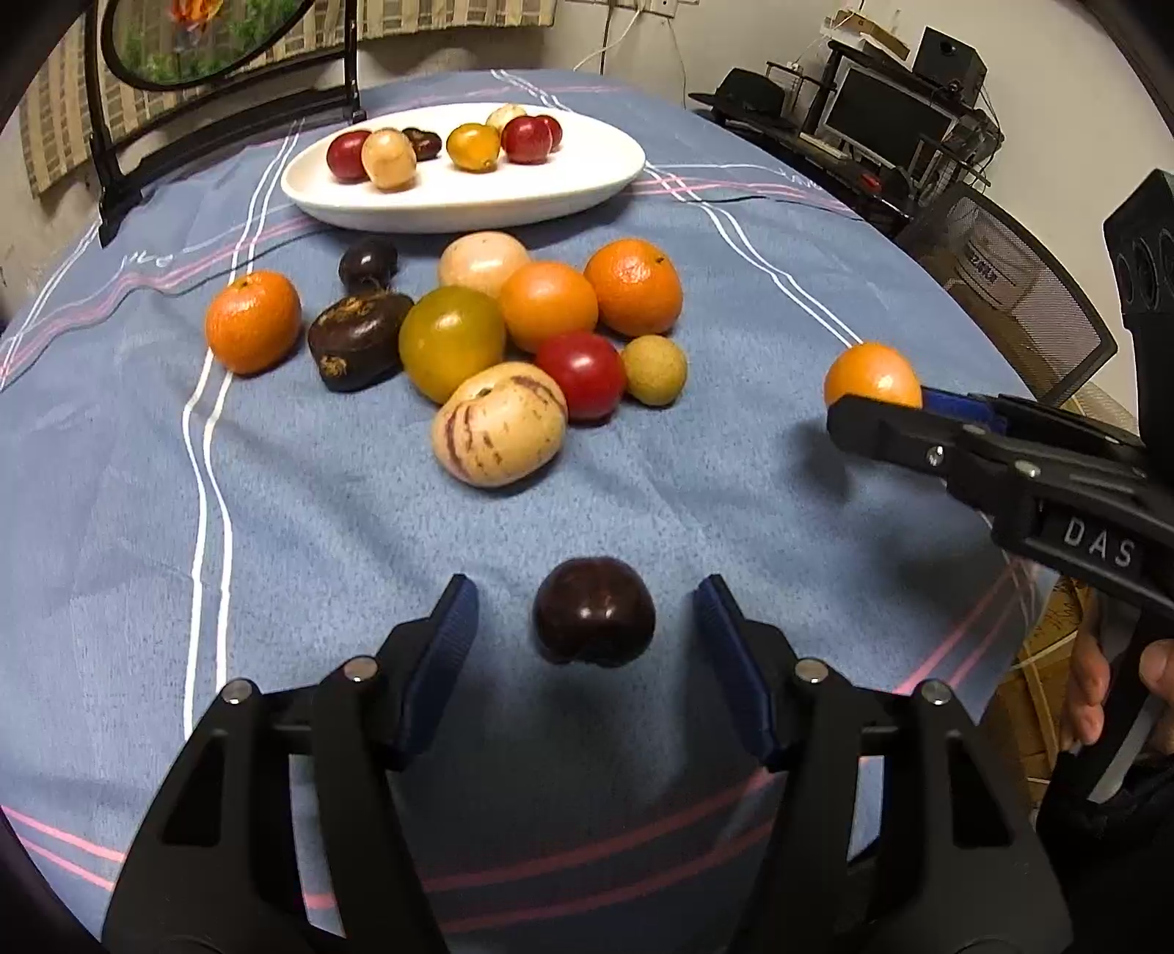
narrower than 4.3 cm, the dark brown fruit seen at (593, 607)?
A: Yes B: No
Answer: A
Which one is more distant from the lens: the white plate or the pale tan fruit seen at (503, 422)?
A: the pale tan fruit B: the white plate
Answer: B
How far back from the lens is the dark brown fruit seen at (593, 607)?
A: 10.3 cm B: 5.1 cm
Answer: A
the pale tan fruit seen at (503, 422) broader than 2 cm
A: No B: Yes
Answer: B
